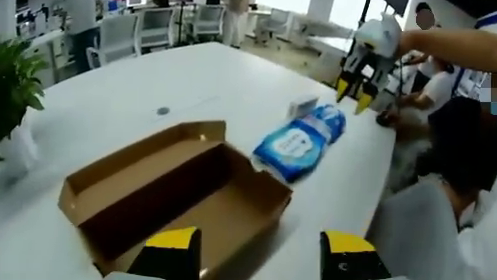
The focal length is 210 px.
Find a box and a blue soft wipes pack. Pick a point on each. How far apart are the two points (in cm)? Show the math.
Box: pixel (180, 178), depth ~ 32.3 cm
Blue soft wipes pack: pixel (291, 150), depth ~ 47.6 cm
Gap in the image plane ~ 20.4 cm
Depth gap = 47.6 - 32.3 = 15.3 cm
Total distance = sqrt(gap in the image plane**2 + depth gap**2) = sqrt(20.4**2 + 15.3**2) = 25.5 cm
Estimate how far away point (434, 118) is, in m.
0.81
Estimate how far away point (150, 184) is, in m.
0.28
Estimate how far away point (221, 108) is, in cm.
63.7
